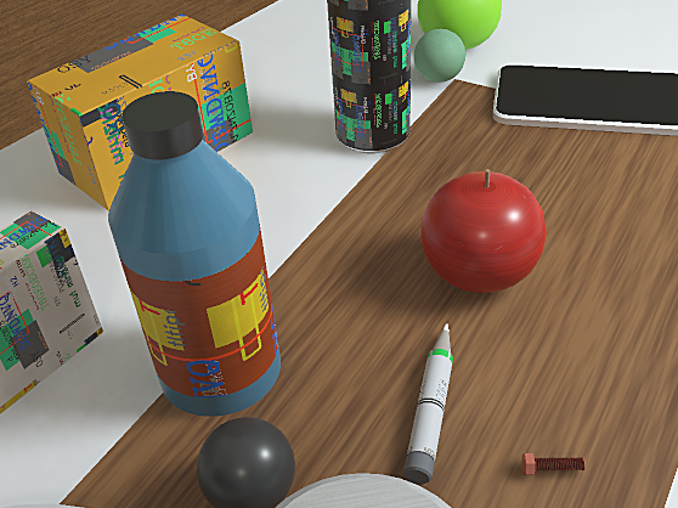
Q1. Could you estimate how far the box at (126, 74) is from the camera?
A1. Approximately 512 mm.

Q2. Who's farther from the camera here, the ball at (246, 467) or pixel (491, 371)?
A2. Pixel (491, 371) is further.

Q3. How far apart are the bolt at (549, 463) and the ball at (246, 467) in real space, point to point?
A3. Somewhere around 136 mm.

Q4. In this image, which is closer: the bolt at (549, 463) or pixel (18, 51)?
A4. I'd say the bolt at (549, 463).

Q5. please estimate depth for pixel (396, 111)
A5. The camera is 538 mm from pixel (396, 111).

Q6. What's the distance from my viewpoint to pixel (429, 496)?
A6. 221 mm from the camera.

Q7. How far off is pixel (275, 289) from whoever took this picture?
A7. Looks like 461 mm.

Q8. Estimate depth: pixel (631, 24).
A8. It's 683 mm away.

